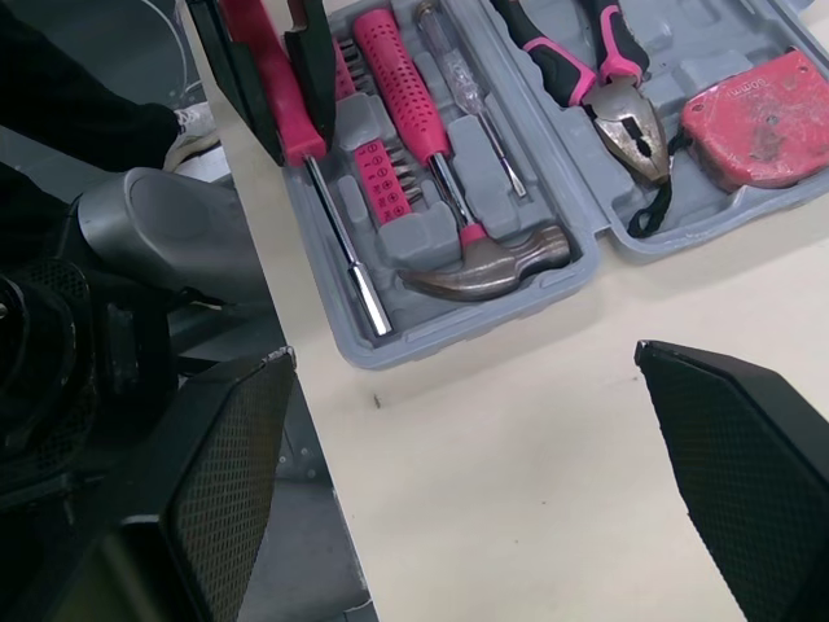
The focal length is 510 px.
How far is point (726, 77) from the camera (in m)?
0.230
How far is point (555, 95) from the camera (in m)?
0.246
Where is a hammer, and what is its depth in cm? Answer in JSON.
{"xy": [494, 271], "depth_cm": 22.1}
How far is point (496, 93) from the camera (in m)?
0.248
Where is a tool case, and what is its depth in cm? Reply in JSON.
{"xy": [701, 42], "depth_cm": 24.5}
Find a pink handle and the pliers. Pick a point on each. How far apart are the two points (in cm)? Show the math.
Pink handle: at (419, 123), depth ≈ 25.0 cm
Pliers: at (628, 126), depth ≈ 23.1 cm
Gap in the image plane ≈ 9.6 cm
Depth gap = 25.0 − 23.1 = 1.9 cm
Total distance = √(gap in the image plane² + depth gap²) = √(9.6² + 1.9²) = 9.8 cm
